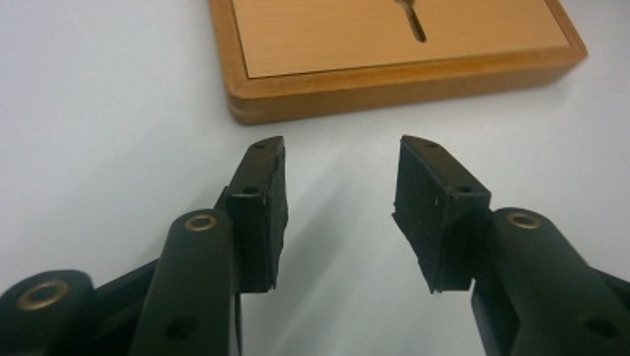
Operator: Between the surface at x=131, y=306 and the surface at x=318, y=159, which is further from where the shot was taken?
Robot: The surface at x=318, y=159.
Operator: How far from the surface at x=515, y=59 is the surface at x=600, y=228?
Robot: Approx. 87 millimeters.
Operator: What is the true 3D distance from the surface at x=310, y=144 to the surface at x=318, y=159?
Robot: Approx. 8 millimeters.
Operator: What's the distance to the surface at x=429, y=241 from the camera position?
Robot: Approx. 86 millimeters.
